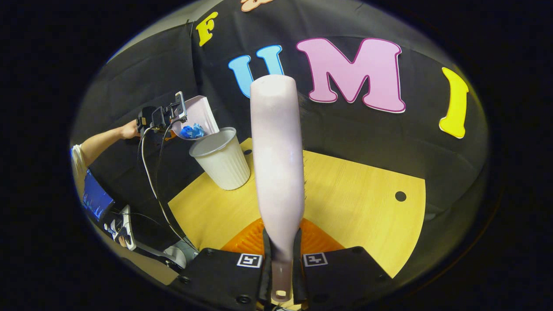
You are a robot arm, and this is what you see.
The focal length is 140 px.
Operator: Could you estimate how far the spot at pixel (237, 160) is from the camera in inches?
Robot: ~20 inches
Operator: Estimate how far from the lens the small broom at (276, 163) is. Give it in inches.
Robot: ~4 inches
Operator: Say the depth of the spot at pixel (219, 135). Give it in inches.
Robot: ~23 inches
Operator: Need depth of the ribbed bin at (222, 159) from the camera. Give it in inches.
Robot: ~18 inches
